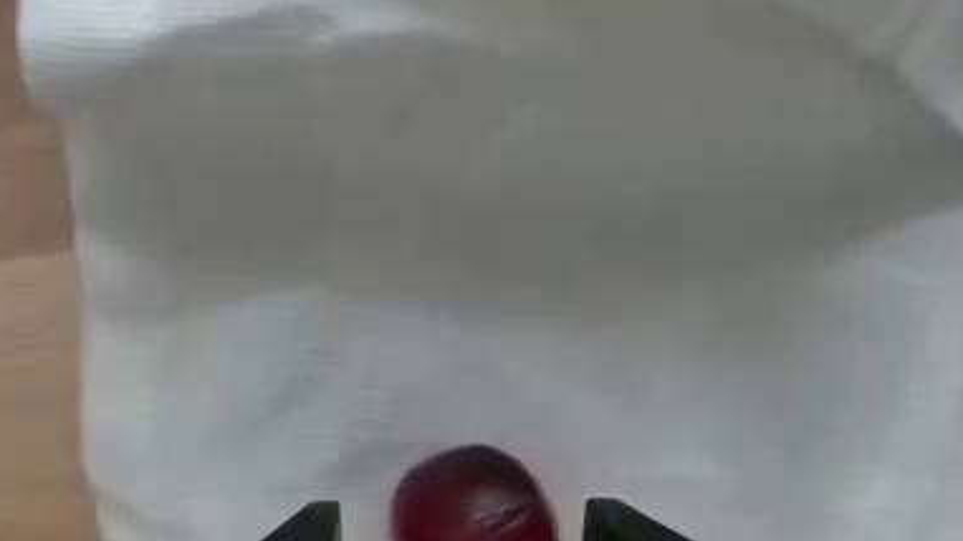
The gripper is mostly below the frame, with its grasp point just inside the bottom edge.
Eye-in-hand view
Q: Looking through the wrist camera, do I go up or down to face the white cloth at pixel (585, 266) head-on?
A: up
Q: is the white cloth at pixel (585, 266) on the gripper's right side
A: Yep
